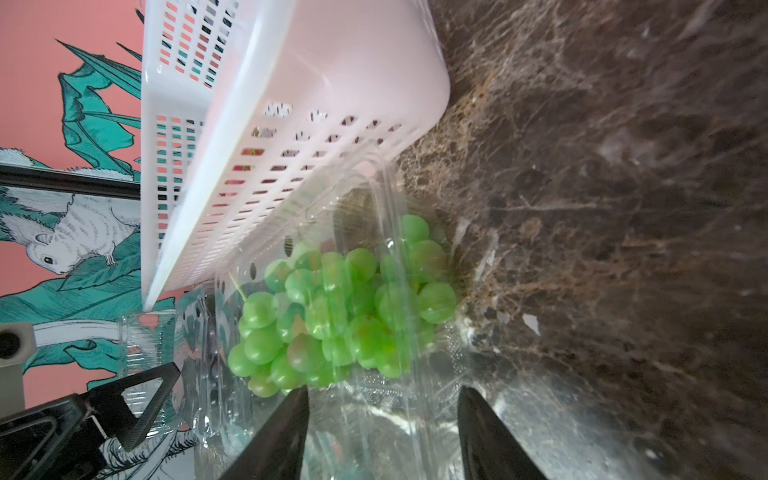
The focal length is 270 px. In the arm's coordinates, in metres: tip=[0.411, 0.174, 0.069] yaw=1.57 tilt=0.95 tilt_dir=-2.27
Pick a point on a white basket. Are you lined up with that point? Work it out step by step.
White basket: at (329, 77)
Spot straight below the gripper: (462, 365)
Gap right in the picture ≈ 0.008 m (measured parallel to the ground, though from here the point appears left of the landing spot)
Gap up in the picture ≈ 0.095 m
Picture right, in the arm's axes = (cos(yaw), sin(yaw)) = (cos(1.57), sin(1.57)) = (0.001, 1.000)
Picture up, in the arm's axes = (-sin(yaw), cos(yaw)) = (-1.000, 0.001)
Move = gap right × picture right + gap up × picture up = 0.008 × (0.001, 1.000) + 0.095 × (-1.000, 0.001) = (-0.095, 0.008) m
Target = tip + move = (0.411, 0.174) + (-0.095, 0.008) = (0.316, 0.182) m
Length of the move = √((-0.095)² + 0.008²) = 0.095 m
Lined up (within 0.02 m)? 0.095 ≥ 0.02, so no
